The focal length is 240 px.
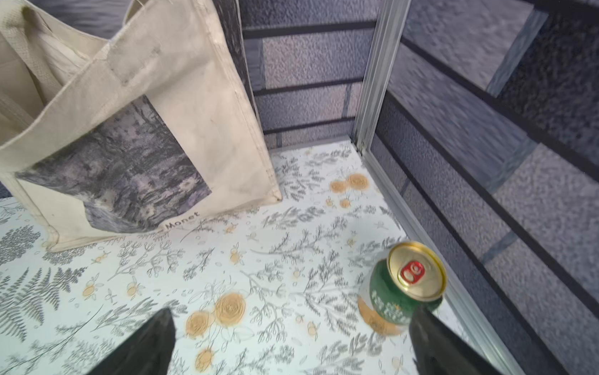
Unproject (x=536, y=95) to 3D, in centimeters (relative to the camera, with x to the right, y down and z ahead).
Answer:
(24.0, -8.8, 25.3)

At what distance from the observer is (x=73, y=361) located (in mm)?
265

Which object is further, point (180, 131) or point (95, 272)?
point (95, 272)

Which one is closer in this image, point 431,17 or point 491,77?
point 491,77

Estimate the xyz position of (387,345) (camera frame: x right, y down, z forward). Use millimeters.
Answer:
(104, 175, 295)

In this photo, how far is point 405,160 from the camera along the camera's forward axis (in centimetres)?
47.2

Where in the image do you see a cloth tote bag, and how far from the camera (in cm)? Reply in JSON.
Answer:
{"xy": [134, 145], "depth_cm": 22.5}

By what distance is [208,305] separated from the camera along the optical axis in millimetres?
310

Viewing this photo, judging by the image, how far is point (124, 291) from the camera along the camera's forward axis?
31.5cm

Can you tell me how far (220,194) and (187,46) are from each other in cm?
19.6

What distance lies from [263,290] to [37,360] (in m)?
0.262

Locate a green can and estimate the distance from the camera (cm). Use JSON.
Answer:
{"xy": [403, 289], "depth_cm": 22.2}

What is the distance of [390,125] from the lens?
493 mm

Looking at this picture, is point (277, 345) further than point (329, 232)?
No

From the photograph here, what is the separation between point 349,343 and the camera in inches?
11.57

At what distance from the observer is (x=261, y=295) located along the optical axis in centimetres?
32.2

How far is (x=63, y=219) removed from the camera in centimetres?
32.8

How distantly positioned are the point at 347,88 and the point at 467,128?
0.235m

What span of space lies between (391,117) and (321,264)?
30.8cm
